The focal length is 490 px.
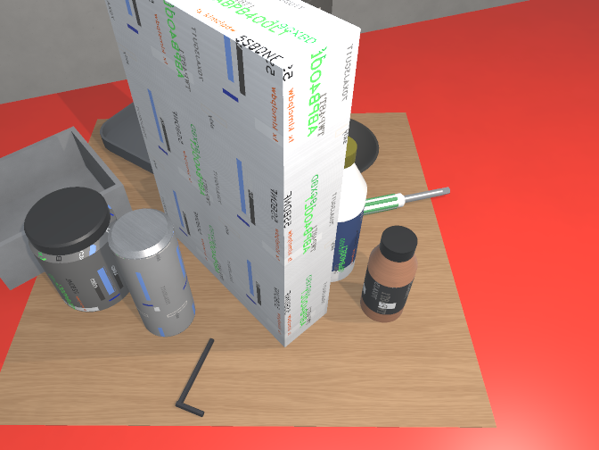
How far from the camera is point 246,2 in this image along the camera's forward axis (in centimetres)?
28.5

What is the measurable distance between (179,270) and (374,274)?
17.2 cm

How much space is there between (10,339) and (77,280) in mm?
105

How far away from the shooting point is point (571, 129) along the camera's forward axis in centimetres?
68.7

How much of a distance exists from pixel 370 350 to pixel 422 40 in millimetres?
584

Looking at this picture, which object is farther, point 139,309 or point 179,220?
point 179,220

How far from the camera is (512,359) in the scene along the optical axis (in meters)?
0.465

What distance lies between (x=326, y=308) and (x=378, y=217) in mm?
145

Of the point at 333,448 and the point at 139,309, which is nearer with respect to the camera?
the point at 333,448

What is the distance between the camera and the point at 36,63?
87.5cm

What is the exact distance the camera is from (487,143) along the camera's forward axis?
2.184 ft

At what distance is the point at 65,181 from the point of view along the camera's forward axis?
0.602 meters

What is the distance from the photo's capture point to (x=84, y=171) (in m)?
0.614

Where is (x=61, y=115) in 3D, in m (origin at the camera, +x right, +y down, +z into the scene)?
(-0.351, -0.162, 0.696)

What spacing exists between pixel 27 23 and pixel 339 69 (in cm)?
78.8

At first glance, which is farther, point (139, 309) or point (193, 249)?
point (193, 249)

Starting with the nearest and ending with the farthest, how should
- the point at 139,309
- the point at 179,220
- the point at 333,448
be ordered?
the point at 333,448
the point at 139,309
the point at 179,220

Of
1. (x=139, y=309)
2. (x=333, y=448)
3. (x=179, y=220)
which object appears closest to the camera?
(x=333, y=448)

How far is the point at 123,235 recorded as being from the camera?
378 millimetres

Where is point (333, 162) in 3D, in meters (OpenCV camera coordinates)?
(0.023, -0.042, 0.328)

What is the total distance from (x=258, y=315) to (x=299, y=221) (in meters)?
0.164

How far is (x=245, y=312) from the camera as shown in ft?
1.601

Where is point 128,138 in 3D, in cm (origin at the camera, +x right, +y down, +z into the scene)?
(-23.6, -11.9, 65.8)
